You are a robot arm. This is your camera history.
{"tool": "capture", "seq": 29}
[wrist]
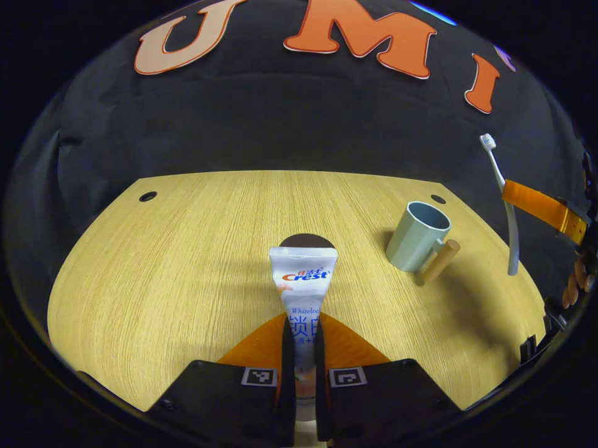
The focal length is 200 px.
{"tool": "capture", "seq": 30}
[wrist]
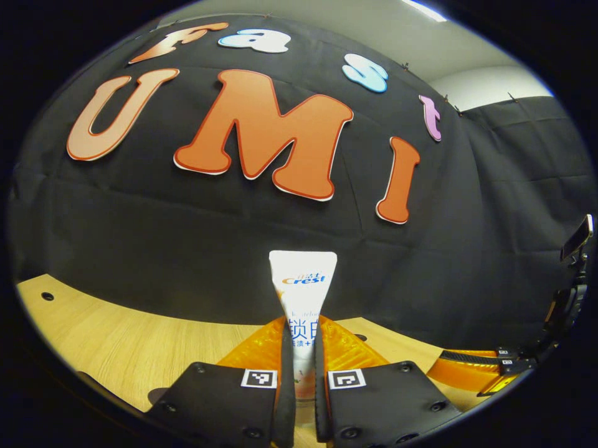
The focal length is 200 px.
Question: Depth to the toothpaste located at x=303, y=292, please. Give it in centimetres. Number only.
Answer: 11.3

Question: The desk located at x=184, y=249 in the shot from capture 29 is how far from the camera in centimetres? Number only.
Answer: 32.5

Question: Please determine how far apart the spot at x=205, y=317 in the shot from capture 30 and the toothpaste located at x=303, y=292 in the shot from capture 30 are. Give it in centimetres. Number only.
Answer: 44.4

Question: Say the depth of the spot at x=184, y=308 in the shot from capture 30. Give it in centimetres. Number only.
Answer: 38.7

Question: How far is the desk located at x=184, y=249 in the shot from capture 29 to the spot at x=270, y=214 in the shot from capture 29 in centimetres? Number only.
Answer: 19.9

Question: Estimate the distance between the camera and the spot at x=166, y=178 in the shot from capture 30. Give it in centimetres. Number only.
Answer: 33.8

